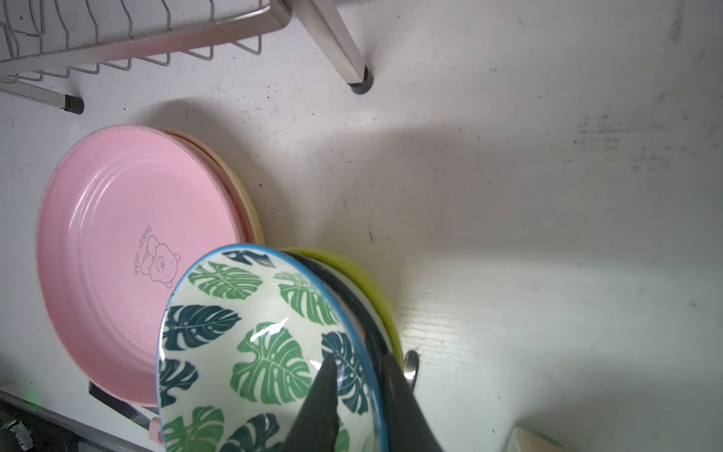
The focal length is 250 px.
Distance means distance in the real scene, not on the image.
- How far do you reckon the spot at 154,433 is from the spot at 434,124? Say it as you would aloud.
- Thirty-five centimetres
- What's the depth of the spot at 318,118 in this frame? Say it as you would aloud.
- Eighteen centimetres
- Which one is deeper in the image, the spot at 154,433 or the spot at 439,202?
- The spot at 154,433
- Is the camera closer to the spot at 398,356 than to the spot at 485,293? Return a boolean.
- True
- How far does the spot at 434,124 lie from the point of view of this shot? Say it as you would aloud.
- Sixteen centimetres
